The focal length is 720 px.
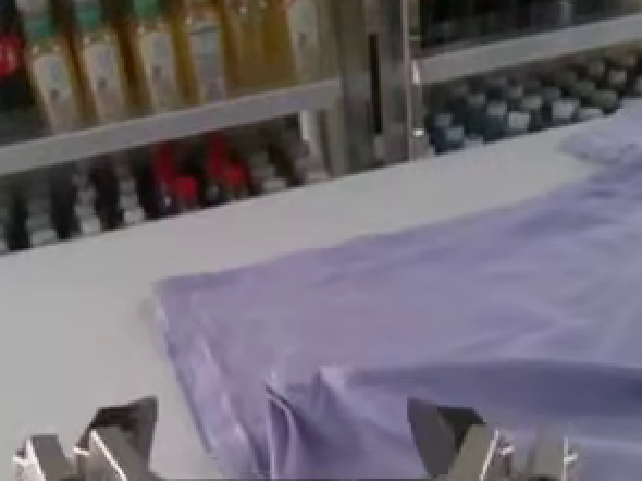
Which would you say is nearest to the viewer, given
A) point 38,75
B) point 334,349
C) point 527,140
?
point 334,349

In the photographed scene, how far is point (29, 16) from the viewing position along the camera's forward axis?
91.2 centimetres

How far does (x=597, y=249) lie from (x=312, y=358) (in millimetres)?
192

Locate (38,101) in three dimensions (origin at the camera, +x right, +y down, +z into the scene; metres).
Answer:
(-0.395, -0.194, 0.962)

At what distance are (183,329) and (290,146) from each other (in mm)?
851

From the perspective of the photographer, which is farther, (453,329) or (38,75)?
(38,75)

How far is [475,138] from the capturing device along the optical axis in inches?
47.80

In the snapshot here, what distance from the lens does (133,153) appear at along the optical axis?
1193mm

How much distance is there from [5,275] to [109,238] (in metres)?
0.08

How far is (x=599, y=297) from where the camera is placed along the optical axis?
1.327ft

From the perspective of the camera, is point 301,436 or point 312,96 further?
point 312,96

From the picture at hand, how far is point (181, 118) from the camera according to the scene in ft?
3.29

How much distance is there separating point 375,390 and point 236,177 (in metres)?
0.78

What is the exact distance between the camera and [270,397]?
340mm

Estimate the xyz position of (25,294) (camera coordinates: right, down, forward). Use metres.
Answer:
(-0.194, 0.036, 0.452)

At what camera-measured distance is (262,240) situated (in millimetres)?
490

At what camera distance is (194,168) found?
114.0cm

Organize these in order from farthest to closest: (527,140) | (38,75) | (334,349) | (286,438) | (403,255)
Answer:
(38,75)
(527,140)
(403,255)
(334,349)
(286,438)

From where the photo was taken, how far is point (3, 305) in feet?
1.45

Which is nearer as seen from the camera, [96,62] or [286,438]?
[286,438]

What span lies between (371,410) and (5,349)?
218 mm

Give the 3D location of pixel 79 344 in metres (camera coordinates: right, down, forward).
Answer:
(-0.139, 0.060, 0.399)

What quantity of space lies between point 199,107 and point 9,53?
0.869 feet
